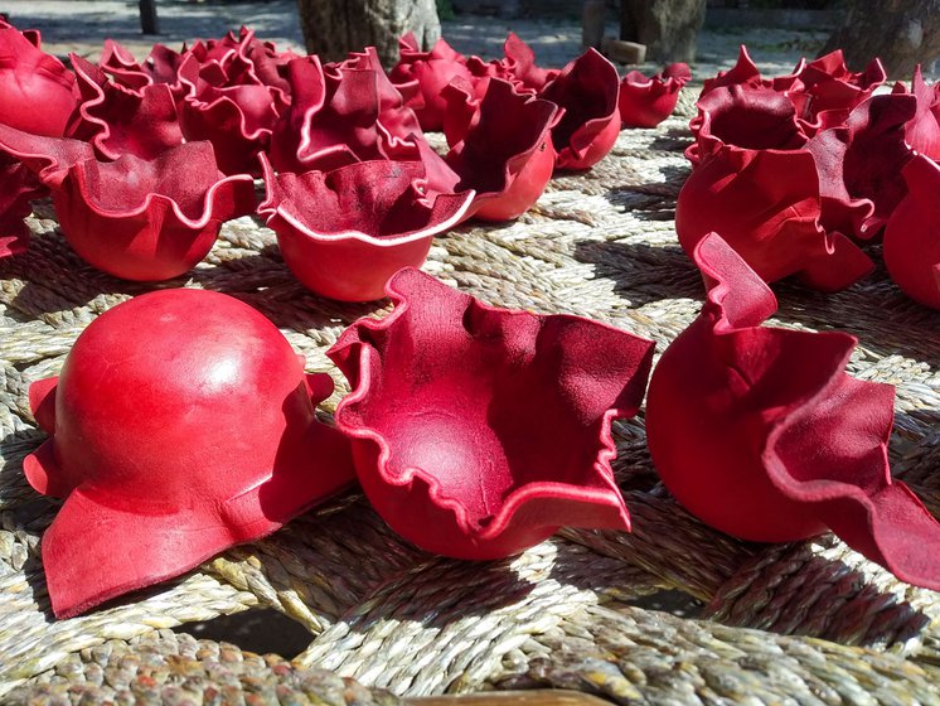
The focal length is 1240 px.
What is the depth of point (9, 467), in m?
0.484
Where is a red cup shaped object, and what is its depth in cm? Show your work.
Pixel: (174, 443)
Endpoints: (43, 559), (287, 344)
Size in pixels = √((287 − 43)² + (559 − 344)²) = 325 px
Actual size ≈ 11.3 cm
Depth = focal length × actual size ÷ size in pixels = 1240 × 11.3 ÷ 325 = 43.1 cm
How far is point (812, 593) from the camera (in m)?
0.424
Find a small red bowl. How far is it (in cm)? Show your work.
Pixel: (487, 417)
Endpoints: (328, 354), (615, 453)
Size in pixels = √((615 − 328)² + (453 − 354)²) = 304 px
Actual size ≈ 11.2 cm
Depth = focal length × actual size ÷ size in pixels = 1240 × 11.2 ÷ 304 = 45.7 cm
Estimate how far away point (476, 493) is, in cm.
46.7
